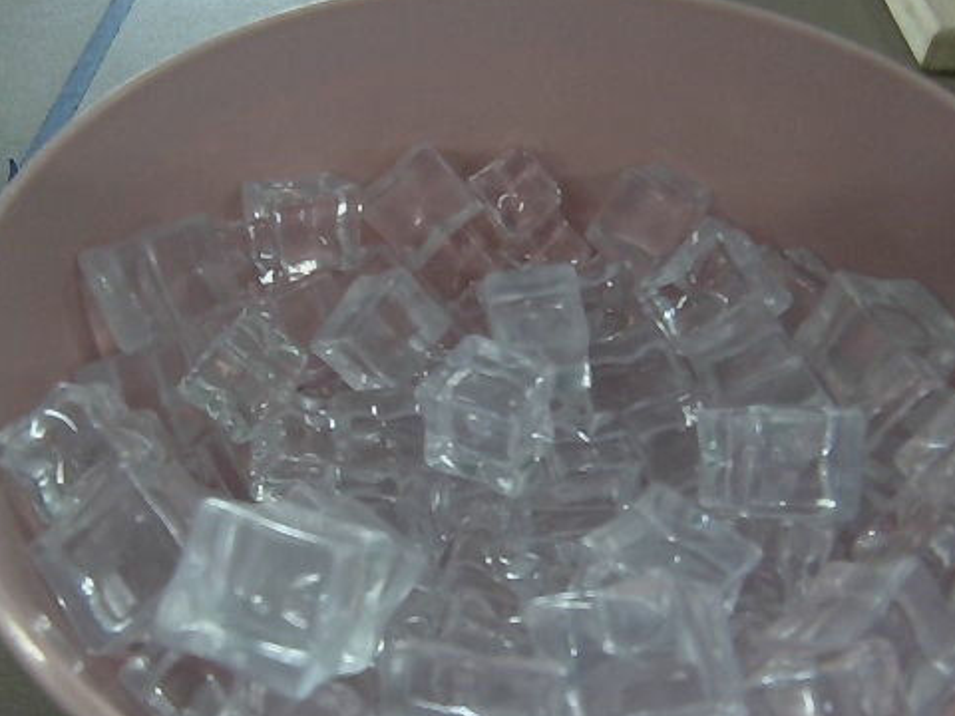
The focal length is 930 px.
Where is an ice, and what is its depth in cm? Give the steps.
Position in the image: (488, 398)
Edges: (418, 387), (552, 438)
Span in the image = sqrt((552 - 418)^2 + (438 - 387)^2) = 143 px
Actual span: about 3.0 cm
Depth = focal length * actual span / span in the image = 930 * 3.0 / 143 = 19.5 cm
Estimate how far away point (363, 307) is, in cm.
21.3
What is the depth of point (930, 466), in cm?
17.1
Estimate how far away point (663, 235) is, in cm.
23.0
